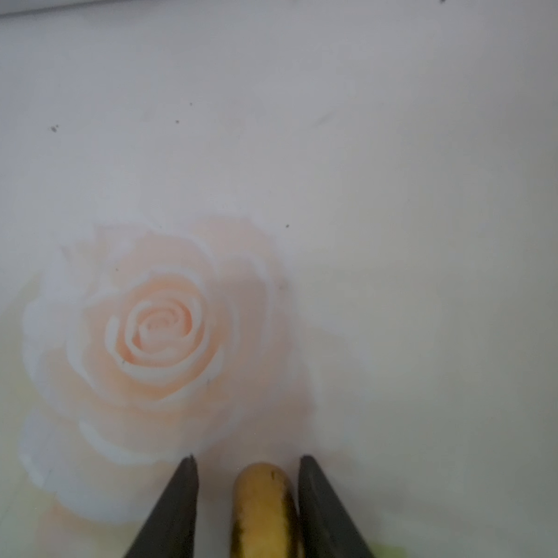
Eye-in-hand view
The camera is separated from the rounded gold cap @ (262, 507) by 3 inches.
